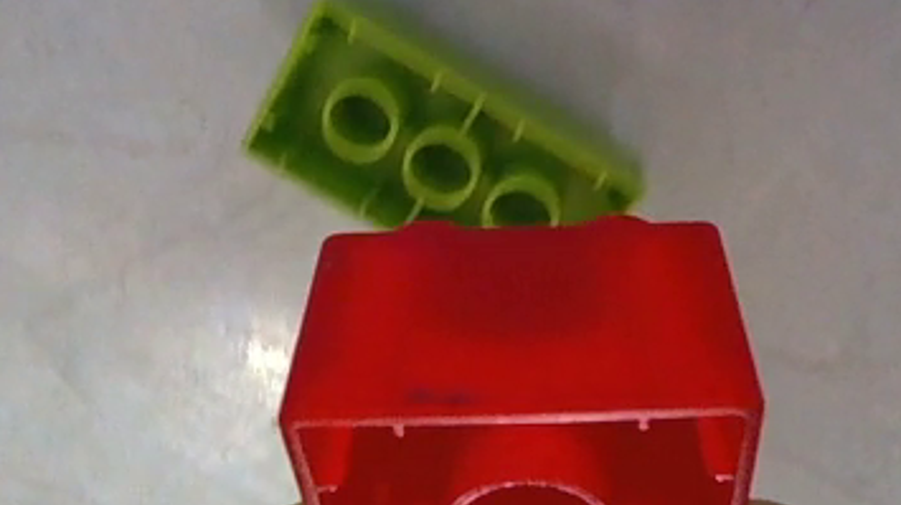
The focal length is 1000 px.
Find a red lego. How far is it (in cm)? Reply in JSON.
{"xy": [521, 407], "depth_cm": 6.4}
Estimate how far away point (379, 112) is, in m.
0.177
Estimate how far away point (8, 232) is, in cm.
21.0
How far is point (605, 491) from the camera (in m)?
0.070
